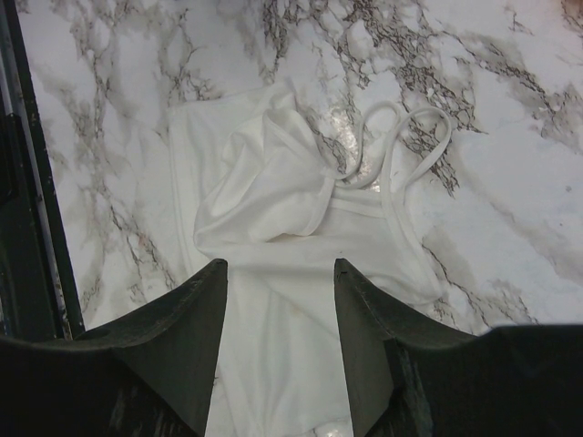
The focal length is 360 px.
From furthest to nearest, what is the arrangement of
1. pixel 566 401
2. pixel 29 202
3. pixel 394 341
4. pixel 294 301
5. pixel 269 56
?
pixel 29 202 > pixel 269 56 > pixel 294 301 > pixel 394 341 > pixel 566 401

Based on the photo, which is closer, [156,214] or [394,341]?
[394,341]

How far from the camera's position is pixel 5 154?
424 mm

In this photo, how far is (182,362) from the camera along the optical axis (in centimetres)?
9.1

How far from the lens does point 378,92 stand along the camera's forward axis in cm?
31.7

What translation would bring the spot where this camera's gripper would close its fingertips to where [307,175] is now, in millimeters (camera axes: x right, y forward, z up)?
(17, 151, 57)

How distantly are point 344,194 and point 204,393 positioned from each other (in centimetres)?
22.1

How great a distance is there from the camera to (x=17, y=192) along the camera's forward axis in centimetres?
41.7

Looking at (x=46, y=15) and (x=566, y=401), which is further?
(x=46, y=15)

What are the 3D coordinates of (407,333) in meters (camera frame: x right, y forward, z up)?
(0.023, 0.074, -0.023)

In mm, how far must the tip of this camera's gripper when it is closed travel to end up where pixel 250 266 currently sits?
141

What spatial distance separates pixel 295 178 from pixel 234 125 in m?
0.098

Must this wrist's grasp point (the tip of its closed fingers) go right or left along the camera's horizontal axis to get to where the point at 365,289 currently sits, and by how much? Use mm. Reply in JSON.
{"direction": "right", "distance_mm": 28}

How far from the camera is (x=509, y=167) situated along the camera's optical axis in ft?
0.913

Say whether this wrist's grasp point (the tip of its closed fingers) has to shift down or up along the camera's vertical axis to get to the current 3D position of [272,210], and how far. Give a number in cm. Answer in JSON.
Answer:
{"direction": "up", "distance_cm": 2.8}

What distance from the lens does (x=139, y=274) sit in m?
0.356

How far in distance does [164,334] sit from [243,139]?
26.5 centimetres

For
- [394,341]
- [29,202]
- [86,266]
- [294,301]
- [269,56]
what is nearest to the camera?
[394,341]

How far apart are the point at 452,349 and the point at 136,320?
0.072 m

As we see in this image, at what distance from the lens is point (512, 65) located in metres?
0.289

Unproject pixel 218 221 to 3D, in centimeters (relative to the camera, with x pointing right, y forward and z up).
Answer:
(-6.1, 28.7, -0.1)

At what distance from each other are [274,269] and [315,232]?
0.048 m

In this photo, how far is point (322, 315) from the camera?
0.296 metres

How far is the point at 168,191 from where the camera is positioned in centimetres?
36.1

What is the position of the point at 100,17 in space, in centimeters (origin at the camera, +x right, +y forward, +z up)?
(-23.2, 42.4, 24.3)

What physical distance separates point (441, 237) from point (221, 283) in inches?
8.11

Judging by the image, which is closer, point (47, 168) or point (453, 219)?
point (453, 219)
